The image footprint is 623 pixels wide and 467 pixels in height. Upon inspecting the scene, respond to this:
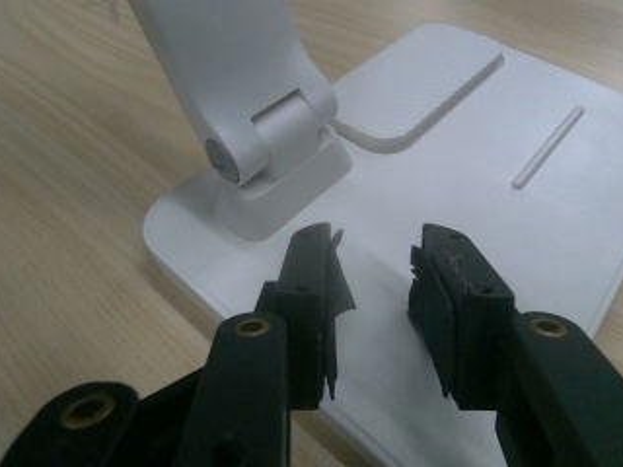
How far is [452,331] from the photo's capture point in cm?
7.1

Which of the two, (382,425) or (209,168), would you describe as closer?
(382,425)

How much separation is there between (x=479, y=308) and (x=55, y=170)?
0.174 meters

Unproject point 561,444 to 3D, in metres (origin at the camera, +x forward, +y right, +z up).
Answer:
(0.048, 0.029, -0.025)

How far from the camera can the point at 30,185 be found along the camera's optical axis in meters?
0.172

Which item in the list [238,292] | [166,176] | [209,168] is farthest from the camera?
[166,176]

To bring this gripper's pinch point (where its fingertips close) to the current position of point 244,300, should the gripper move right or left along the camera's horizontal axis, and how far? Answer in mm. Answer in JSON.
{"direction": "left", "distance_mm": 33}

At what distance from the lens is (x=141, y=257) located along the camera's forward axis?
145mm

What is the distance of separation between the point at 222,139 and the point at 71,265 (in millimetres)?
78

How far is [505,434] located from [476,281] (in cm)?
2.5

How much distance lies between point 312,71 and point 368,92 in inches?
1.85

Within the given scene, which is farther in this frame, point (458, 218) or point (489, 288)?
point (458, 218)

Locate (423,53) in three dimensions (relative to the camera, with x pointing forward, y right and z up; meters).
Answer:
(0.175, 0.047, 0.076)

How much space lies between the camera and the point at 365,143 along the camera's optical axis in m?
0.145

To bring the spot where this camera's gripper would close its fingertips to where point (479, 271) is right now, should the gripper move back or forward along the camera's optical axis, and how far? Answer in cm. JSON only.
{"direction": "back", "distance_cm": 3.7}

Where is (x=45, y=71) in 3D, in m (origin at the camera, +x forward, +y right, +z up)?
(0.225, -0.136, 0.084)

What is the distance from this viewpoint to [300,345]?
2.74 inches

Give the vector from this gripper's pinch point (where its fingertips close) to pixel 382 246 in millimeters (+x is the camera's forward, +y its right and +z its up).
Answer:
(10, 5, 3)

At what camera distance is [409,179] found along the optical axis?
0.447ft

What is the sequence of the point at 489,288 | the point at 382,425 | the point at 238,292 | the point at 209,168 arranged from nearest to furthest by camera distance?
the point at 489,288
the point at 382,425
the point at 238,292
the point at 209,168

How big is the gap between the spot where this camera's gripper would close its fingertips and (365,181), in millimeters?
34

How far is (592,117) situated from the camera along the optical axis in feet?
0.499

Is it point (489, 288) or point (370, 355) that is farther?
point (370, 355)

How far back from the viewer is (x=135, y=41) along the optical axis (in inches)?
9.46

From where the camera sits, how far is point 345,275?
0.116m
